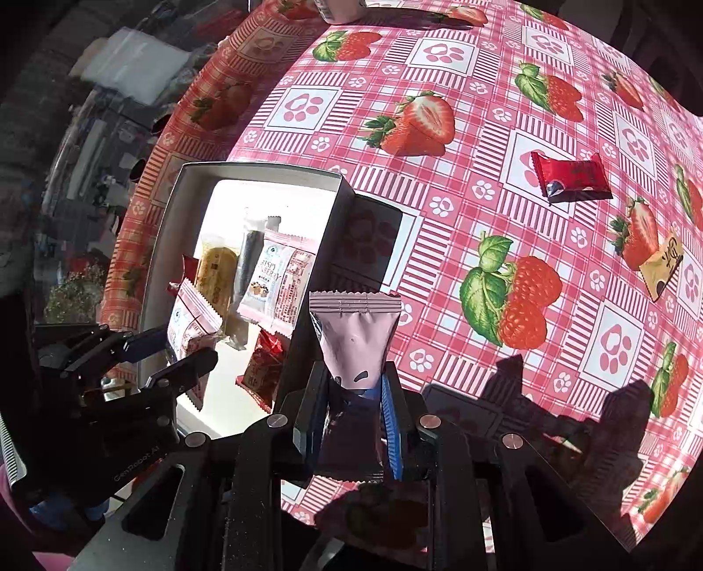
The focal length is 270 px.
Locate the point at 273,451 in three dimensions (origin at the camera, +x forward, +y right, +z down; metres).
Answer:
(0.067, -0.023, 0.044)

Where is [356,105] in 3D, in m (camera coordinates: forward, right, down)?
(0.225, 0.003, -0.196)

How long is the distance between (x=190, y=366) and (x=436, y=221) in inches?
8.22

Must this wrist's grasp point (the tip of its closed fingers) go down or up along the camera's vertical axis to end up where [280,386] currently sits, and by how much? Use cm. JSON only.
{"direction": "down", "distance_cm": 3.2}

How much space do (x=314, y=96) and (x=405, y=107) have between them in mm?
106

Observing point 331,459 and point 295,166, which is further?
point 295,166

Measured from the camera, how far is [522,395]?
18.3cm

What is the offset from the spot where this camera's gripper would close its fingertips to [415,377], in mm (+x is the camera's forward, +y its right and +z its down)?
(78, 49, 26)

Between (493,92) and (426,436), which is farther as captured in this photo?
(493,92)

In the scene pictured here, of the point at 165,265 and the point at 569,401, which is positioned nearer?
the point at 569,401

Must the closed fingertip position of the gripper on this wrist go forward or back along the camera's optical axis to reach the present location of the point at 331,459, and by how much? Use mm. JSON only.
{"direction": "back", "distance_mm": 34}

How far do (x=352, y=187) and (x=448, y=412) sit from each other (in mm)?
207

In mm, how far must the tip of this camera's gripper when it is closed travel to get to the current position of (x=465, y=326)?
111

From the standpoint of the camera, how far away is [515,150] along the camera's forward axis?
0.611 feet

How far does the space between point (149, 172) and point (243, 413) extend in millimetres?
304

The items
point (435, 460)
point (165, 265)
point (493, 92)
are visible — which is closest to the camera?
point (435, 460)

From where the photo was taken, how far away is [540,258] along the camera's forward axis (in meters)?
0.183

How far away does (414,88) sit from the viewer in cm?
20.8

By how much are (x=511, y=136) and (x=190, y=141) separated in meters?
0.367

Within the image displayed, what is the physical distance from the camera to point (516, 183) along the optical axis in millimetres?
187

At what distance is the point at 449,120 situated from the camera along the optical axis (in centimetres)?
20.1

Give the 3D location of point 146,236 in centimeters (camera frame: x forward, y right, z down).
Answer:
(26.7, -26.5, -7.9)

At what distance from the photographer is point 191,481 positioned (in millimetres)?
48

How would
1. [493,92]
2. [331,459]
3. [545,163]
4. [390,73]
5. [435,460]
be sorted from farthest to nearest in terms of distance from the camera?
[390,73]
[493,92]
[545,163]
[331,459]
[435,460]

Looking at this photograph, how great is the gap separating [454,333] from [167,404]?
0.201 meters

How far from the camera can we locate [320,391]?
0.095m

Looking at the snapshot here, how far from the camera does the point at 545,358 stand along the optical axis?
17.9 centimetres
